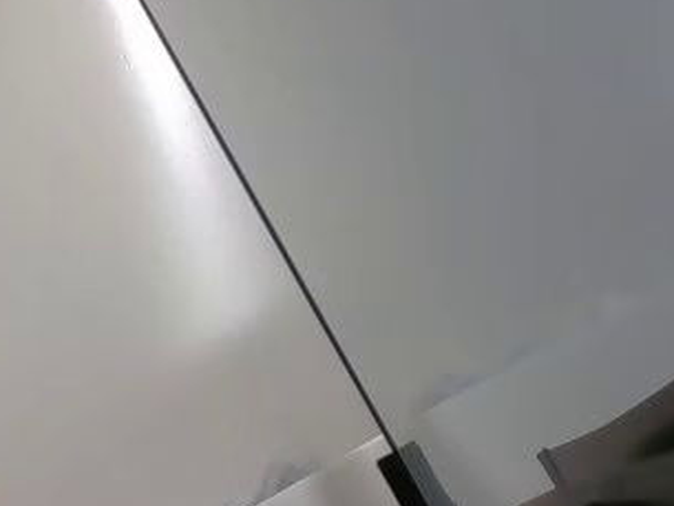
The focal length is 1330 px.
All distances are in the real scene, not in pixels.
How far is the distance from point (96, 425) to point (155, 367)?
8.1cm

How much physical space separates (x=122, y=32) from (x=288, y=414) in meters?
0.49

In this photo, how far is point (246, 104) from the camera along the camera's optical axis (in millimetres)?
859

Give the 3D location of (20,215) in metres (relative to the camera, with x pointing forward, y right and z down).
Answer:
(1.421, -0.336, -0.040)

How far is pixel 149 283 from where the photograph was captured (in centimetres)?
136.6

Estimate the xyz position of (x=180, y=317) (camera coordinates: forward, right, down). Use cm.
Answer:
(134.5, -15.9, 6.5)

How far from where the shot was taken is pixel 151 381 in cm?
132.1

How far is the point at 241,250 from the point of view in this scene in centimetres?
136.6

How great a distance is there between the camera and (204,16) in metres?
0.81

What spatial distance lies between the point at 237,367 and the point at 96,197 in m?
0.26

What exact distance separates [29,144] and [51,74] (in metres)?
0.09

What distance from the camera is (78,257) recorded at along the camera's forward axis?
4.562 feet

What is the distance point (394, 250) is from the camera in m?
0.85

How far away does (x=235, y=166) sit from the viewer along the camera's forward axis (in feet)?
3.08

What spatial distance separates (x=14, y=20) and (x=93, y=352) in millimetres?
422

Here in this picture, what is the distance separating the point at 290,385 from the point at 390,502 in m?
0.27

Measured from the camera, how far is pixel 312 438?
1.27 metres

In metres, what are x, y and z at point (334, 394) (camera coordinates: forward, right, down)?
(1.285, -0.002, 0.137)
